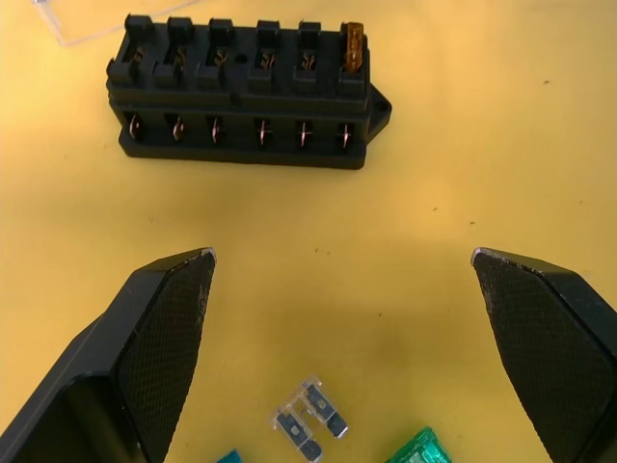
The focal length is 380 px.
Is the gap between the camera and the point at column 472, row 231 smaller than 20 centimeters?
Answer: yes
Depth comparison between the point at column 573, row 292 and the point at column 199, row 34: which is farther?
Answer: point at column 199, row 34
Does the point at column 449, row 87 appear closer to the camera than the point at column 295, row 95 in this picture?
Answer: no
